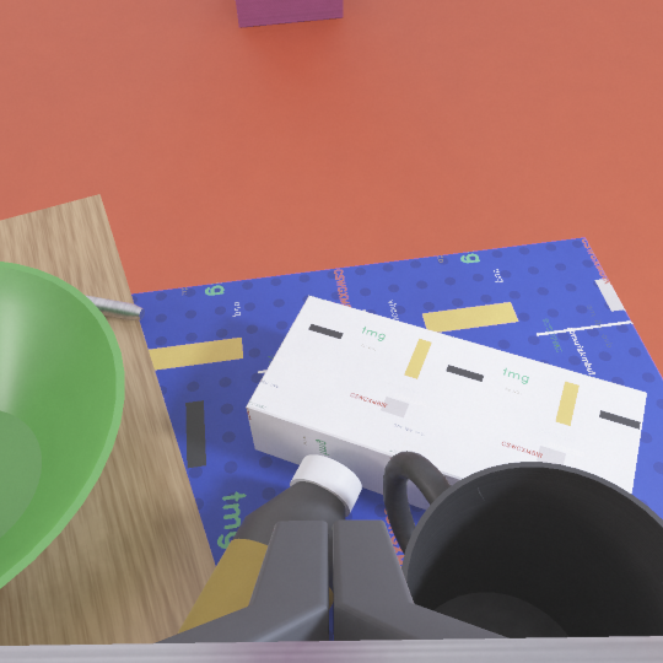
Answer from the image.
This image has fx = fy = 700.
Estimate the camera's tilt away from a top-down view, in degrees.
39
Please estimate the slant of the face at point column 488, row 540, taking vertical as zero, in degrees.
2
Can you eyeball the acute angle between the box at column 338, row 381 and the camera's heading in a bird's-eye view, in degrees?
66
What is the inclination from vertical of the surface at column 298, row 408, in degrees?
90
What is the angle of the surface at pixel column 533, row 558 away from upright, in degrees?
3
